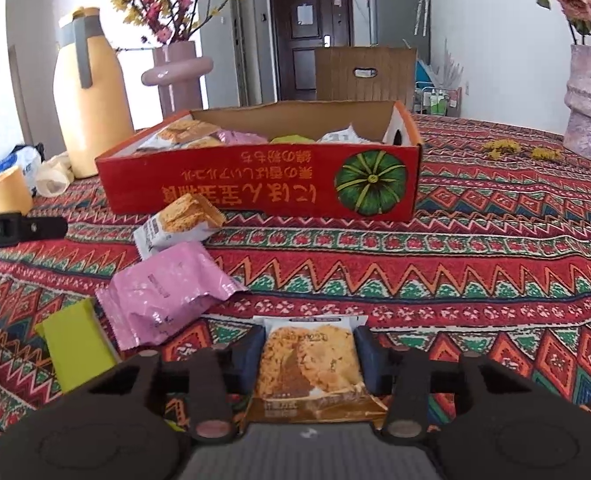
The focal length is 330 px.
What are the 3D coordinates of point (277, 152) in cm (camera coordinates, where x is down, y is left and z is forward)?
(-7.0, 1.5, 25.5)

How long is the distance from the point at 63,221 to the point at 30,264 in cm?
13.1

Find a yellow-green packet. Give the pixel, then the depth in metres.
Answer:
(76, 345), 0.149 metres

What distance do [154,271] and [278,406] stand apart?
14.3cm

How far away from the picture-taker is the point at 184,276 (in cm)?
19.8

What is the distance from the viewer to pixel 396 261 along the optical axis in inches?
8.92

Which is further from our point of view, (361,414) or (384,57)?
(384,57)

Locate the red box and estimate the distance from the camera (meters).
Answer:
(261,190), 0.279 meters

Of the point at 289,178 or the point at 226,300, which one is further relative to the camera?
the point at 289,178

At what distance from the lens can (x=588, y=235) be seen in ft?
0.755

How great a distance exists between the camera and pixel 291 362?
0.109 meters

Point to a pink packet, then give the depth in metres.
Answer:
(165,290), 0.187 metres

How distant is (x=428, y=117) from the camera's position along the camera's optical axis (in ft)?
2.126

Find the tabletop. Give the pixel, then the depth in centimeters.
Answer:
[507, 272], 20.2 centimeters

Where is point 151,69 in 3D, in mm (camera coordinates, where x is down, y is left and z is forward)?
(-338, 285, 535)

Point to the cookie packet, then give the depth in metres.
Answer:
(309, 372), 0.105 metres

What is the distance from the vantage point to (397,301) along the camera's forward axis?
192 mm

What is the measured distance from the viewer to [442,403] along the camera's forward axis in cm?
12.1

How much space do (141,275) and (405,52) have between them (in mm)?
1212

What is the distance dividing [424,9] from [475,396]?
3.256 metres

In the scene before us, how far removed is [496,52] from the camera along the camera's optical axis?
43.45 inches

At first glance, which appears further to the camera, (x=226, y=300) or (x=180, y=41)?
(x=180, y=41)
